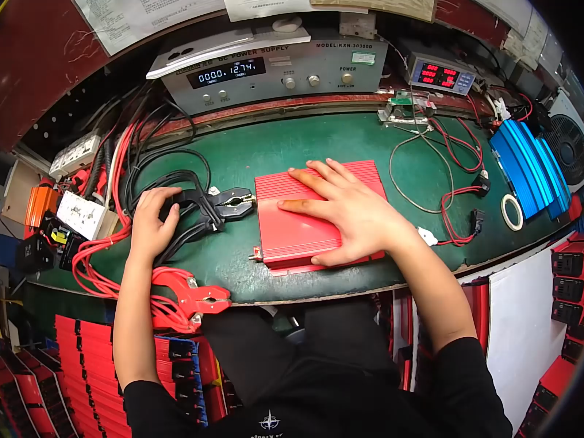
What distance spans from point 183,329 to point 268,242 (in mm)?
206

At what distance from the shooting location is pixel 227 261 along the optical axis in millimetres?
385

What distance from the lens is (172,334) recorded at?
0.642 metres

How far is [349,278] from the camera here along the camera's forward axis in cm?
36.3

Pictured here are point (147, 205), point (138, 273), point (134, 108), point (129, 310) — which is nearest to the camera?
point (129, 310)

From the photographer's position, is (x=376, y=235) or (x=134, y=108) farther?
(x=134, y=108)

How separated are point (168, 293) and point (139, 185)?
276mm

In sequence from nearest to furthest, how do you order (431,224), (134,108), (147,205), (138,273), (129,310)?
(129,310) → (138,273) → (147,205) → (431,224) → (134,108)

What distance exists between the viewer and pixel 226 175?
433mm

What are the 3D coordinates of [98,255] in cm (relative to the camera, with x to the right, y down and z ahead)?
(-44.7, 8.6, 37.6)

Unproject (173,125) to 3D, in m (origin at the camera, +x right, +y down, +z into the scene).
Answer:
(-0.261, -0.214, 0.424)

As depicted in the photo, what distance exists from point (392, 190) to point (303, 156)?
0.624ft

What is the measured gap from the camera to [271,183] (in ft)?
1.145

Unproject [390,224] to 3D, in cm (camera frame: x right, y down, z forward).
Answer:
(12.7, 0.6, 27.1)

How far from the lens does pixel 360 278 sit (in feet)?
1.183

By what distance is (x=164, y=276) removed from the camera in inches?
13.67

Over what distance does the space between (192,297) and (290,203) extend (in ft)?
0.735

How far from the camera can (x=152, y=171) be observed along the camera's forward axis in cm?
45.6

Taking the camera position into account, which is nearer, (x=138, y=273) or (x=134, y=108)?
(x=138, y=273)

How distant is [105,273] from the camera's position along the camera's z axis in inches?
14.07

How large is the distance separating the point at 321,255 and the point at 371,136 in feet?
1.010

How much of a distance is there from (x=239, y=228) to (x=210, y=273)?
0.098m

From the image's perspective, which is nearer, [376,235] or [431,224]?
[376,235]
